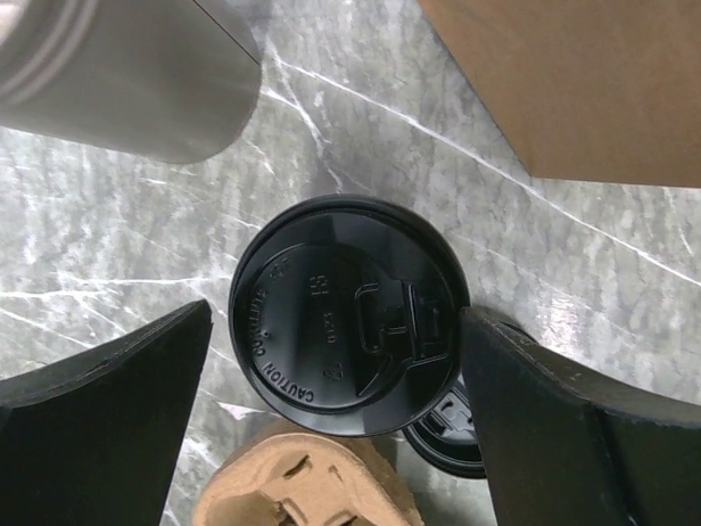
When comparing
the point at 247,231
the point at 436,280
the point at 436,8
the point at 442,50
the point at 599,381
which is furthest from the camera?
the point at 247,231

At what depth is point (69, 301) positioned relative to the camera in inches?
11.89

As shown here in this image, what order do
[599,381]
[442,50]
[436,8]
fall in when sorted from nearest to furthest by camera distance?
[599,381] → [436,8] → [442,50]

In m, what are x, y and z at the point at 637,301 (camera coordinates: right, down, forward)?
(0.162, 0.021, 0.248)

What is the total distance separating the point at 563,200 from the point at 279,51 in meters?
0.19

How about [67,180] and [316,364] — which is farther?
[67,180]

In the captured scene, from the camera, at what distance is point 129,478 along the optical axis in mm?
97

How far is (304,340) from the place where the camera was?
0.15 meters

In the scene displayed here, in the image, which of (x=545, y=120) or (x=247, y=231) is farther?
(x=247, y=231)

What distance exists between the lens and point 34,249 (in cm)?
30.2

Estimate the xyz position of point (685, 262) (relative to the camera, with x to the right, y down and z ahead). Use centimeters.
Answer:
(18.4, 0.0, 24.2)

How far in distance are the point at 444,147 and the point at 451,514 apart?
0.739 ft

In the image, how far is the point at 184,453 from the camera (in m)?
0.30

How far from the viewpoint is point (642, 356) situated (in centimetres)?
25.1

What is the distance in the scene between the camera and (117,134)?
199 mm

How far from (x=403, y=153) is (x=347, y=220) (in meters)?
0.13

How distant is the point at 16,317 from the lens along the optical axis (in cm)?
30.9

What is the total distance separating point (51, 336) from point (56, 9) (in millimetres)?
251

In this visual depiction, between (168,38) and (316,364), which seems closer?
(316,364)

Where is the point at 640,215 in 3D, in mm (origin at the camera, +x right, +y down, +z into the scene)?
(160, -26, 243)

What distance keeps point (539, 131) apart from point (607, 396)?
0.15 m

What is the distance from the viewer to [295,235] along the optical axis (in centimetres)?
14.8

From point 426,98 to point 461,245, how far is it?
8.6cm
